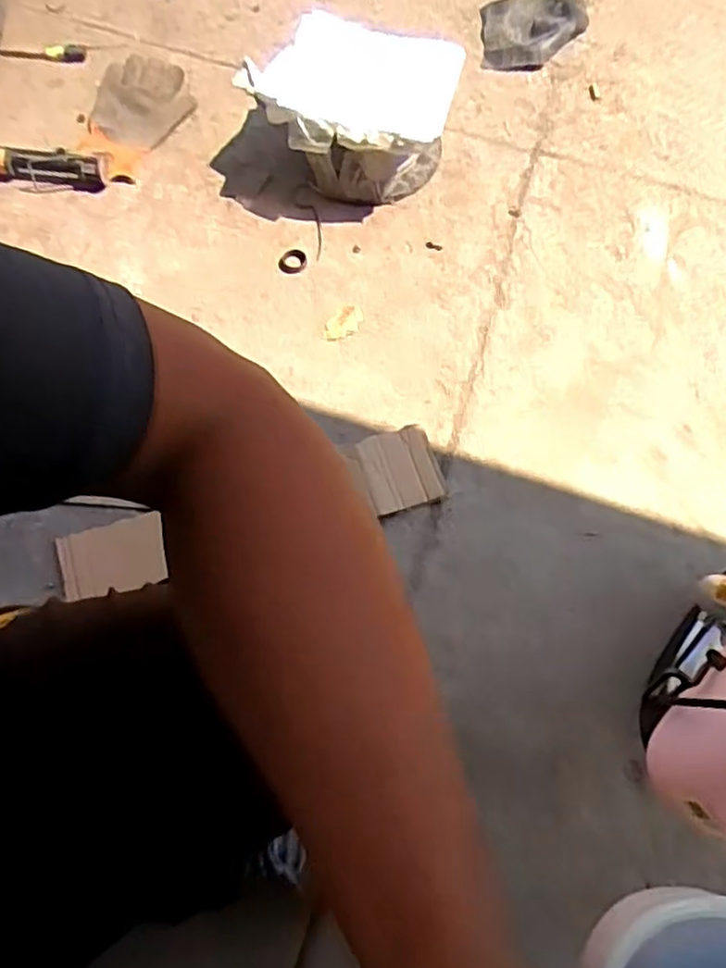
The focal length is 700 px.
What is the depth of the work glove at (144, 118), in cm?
101.4
